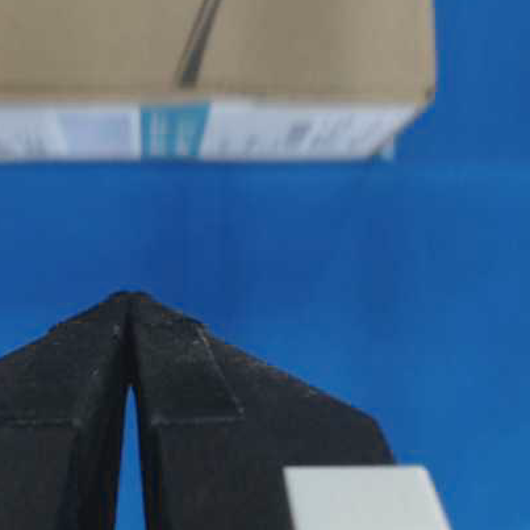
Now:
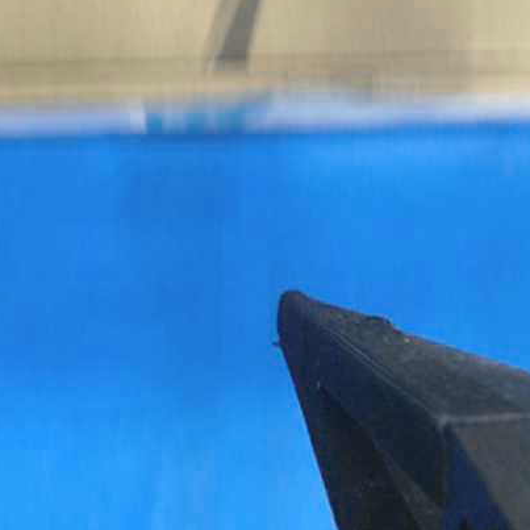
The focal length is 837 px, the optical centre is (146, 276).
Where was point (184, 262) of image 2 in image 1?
[169, 240]
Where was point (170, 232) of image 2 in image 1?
[160, 220]
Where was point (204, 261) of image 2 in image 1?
[181, 239]
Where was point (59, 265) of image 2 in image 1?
[89, 239]
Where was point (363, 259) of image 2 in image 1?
[282, 241]
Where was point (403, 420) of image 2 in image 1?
on the gripper
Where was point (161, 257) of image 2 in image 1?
[154, 236]
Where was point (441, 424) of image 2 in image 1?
on the gripper
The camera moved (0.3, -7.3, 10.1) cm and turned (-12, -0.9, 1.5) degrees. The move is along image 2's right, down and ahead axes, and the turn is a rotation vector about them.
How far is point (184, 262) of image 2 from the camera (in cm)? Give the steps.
Match in image 1: (169, 240)
Lens distortion: small
Corrected for the turn = (169, 240) rotated by (12, 0.9, -1.5) degrees = (180, 59)
Disparity in y = 59 - 262 = -203 px
Pixels from centre = 59 - 276 = -217 px
Depth = (focal length * move down - pixels from centre * move ahead) / disparity = (837 * (-7.3) - (-217) * 10.1) / (-203) = (-6110.1 - (-2191.7)) / (-203) = -3918.4 / (-203) = 19.3 cm
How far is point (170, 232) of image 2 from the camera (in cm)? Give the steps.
Match in image 1: (160, 220)
Lens distortion: small
Corrected for the turn = (160, 220) rotated by (12, 0.9, -1.5) degrees = (170, 38)
Disparity in y = 38 - 232 = -194 px
Pixels from centre = 38 - 276 = -238 px
Depth = (focal length * move down - pixels from centre * move ahead) / disparity = (837 * (-7.3) - (-238) * 10.1) / (-194) = (-6110.1 - (-2403.8)) / (-194) = -3706.3 / (-194) = 19.1 cm
